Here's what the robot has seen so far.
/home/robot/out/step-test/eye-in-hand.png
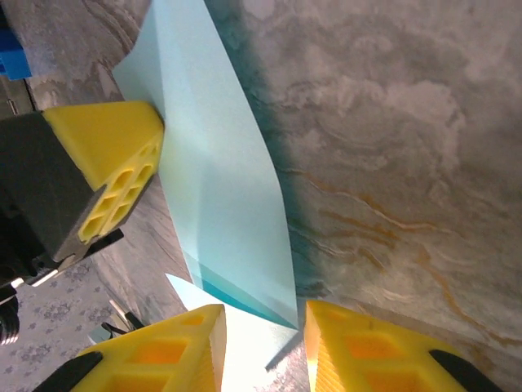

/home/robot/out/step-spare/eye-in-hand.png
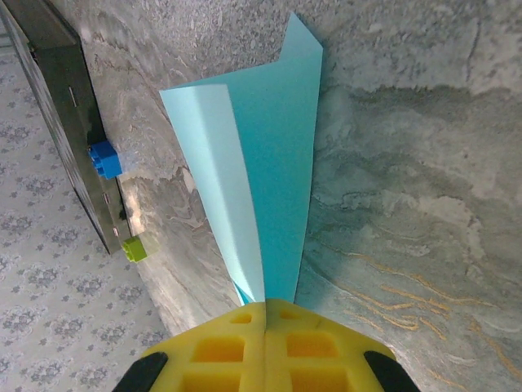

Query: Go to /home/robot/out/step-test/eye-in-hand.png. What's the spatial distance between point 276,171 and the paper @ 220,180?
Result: about 1.2 in
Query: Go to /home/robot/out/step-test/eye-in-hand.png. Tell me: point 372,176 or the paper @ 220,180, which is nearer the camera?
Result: point 372,176
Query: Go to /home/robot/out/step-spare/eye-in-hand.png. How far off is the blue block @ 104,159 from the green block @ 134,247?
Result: about 6.7 in
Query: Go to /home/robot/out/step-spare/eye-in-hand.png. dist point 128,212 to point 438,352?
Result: about 17.8 in
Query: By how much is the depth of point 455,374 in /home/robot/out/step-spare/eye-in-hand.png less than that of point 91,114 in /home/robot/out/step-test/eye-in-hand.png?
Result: 0.9 in
